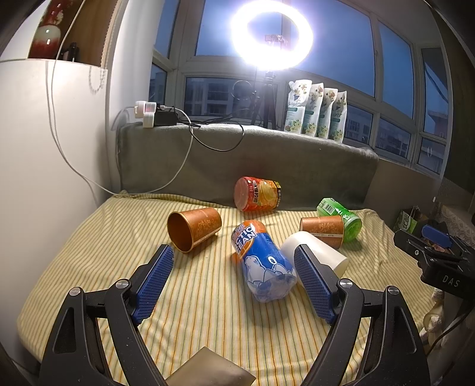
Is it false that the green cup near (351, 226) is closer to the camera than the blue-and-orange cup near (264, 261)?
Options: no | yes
yes
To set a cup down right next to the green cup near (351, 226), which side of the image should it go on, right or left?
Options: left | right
right
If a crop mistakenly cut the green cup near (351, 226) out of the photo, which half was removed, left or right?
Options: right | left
right
